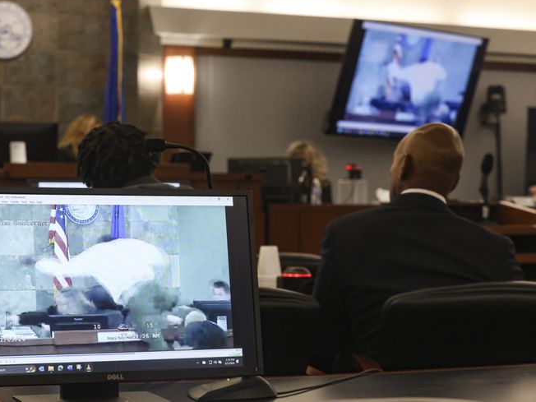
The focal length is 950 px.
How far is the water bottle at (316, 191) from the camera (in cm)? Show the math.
Edges: (316, 177), (315, 205)
Actual size ≈ 21.7 cm
Size in the image = √((316 − 315)² + (205 − 177)²) = 28 px
Depth = focal length × actual size / size in the image = 950 × 21.7 / 28 = 736.2 cm
